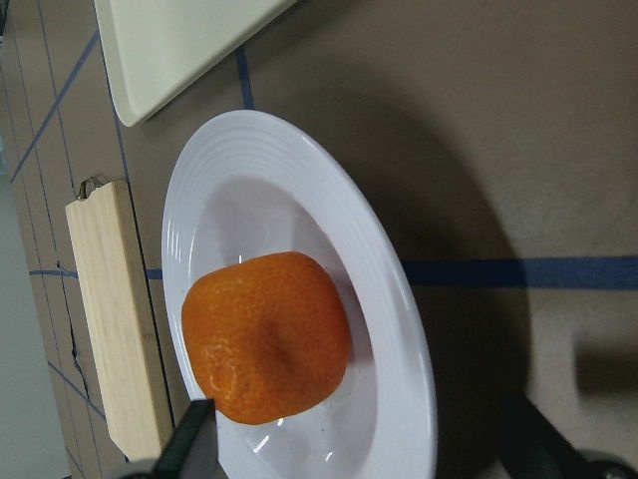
Q: Relative to the gripper, how far over to the left or right is the orange at (264,323), in centimeters? Answer in a sentence.
A: The left/right gap between the gripper fingers and the orange at (264,323) measures 3.3 centimeters left.
Q: Quick one: fingertip distance to the plate at (255,189), in centimeters? Answer in a sentence.
A: The plate at (255,189) lies roughly 11.2 centimeters from the fingertips.
Q: In the image seen by the wrist camera, must the arm shift upward or downward to aim at the orange at (264,323)? Answer in a sentence.
A: In the camera picture, the vertical way to aim at the orange at (264,323) is up.
Q: What's the forward offset of the orange at (264,323) from the fingertips along the tool axis, in centimeters? Answer in a sentence.
A: In the pointing direction, the distance still to close between the jaws and the orange at (264,323) is 1.7 centimeters.
